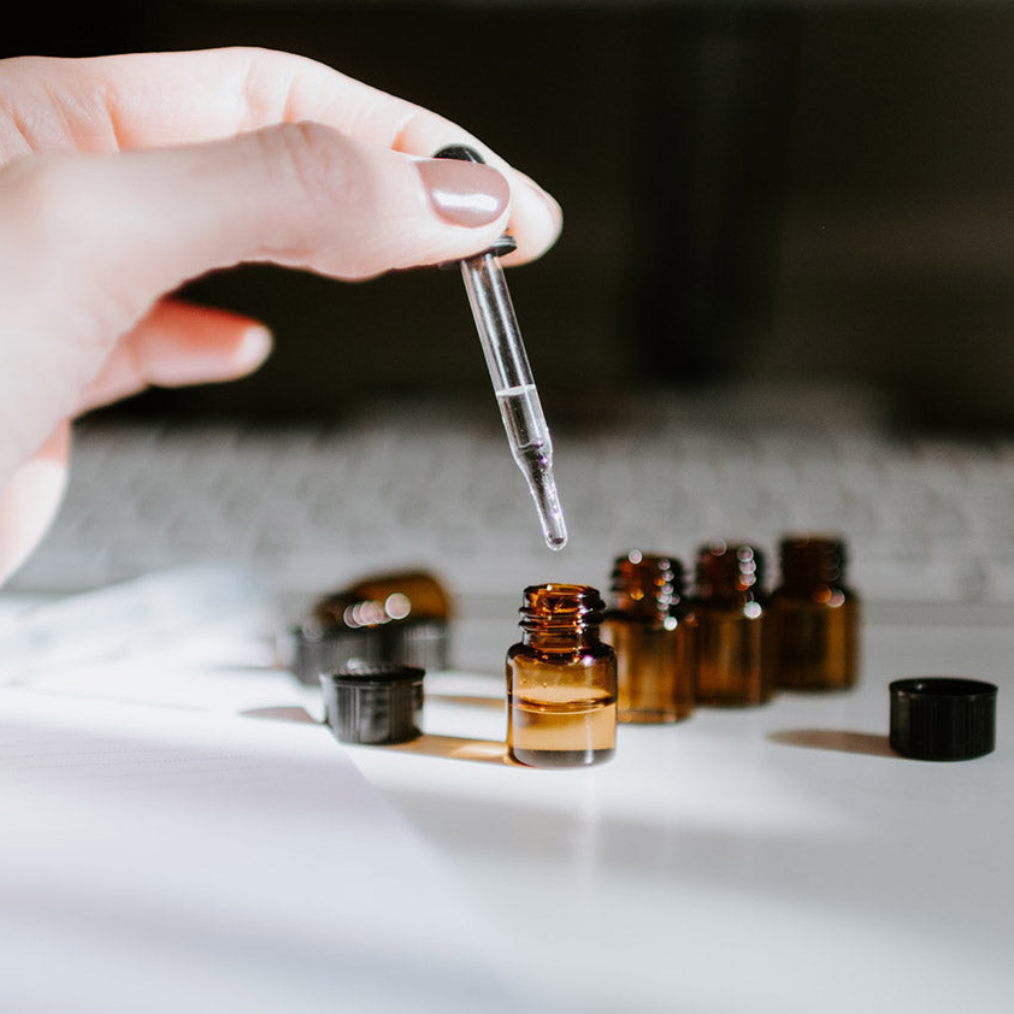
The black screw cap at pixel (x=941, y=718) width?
1.5 centimeters

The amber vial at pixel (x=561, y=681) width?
1.6 centimeters

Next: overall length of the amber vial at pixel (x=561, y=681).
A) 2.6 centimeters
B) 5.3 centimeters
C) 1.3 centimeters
A) 2.6 centimeters

